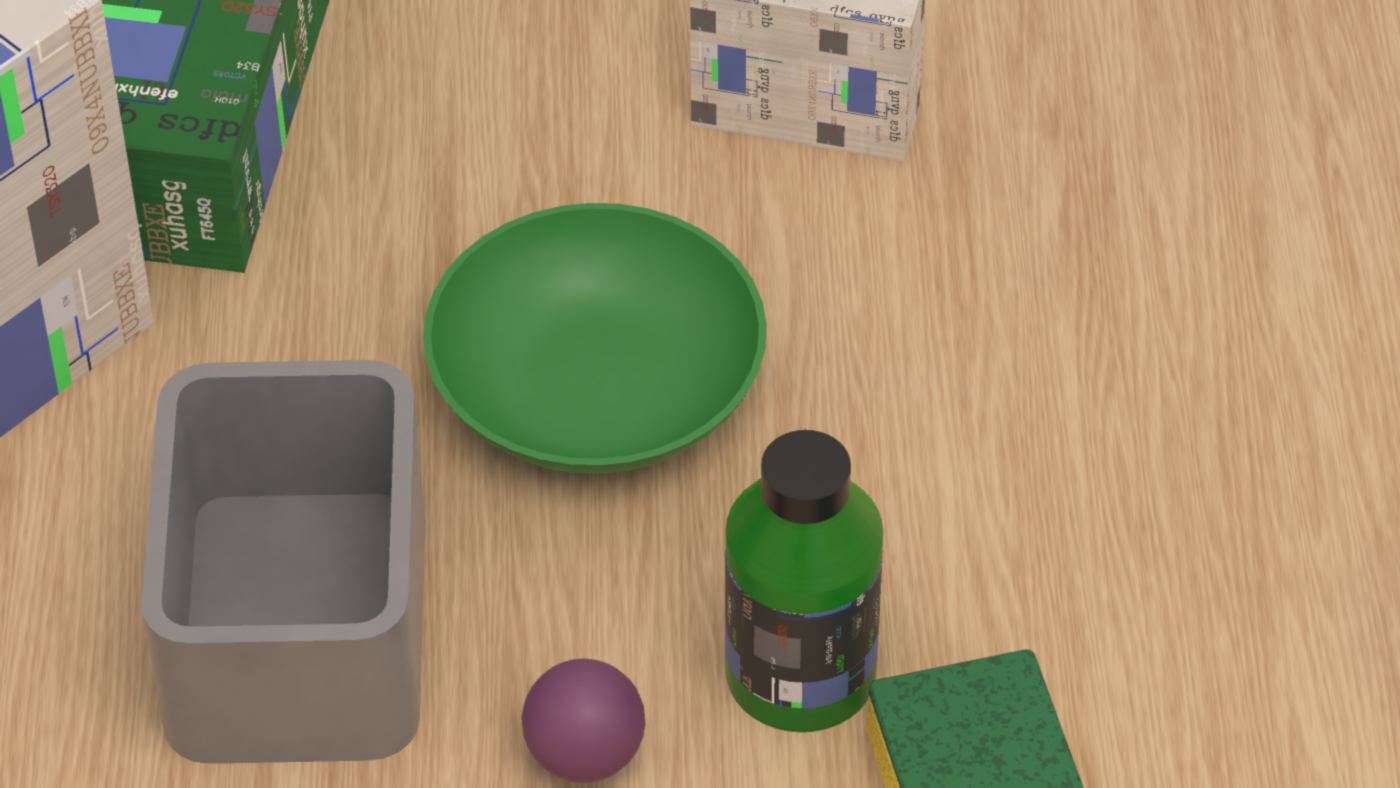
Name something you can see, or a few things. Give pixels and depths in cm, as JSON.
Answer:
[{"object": "bottle", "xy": [802, 587], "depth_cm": 140.1}, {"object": "ball", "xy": [583, 720], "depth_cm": 142.1}]

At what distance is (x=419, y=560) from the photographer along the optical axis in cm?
148.4

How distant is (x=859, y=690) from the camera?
1.461 metres

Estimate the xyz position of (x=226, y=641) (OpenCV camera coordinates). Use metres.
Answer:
(-0.159, 0.083, 1.403)

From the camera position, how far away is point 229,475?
1.519 metres

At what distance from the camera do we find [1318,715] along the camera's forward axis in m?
1.469

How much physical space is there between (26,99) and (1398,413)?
1.697 feet

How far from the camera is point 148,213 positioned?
158.3 centimetres

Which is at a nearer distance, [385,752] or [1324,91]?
[385,752]

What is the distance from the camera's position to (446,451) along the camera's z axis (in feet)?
5.072

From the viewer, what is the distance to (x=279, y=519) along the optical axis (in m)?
1.522

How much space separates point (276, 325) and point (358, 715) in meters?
0.206

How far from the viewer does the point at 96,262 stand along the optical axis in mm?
1535

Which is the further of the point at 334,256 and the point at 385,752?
the point at 334,256

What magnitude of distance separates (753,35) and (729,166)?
0.060 m

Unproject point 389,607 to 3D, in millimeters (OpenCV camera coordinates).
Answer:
(-105, 72, 1411)

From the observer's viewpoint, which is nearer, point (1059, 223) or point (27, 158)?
point (27, 158)

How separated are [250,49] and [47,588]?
22.6cm
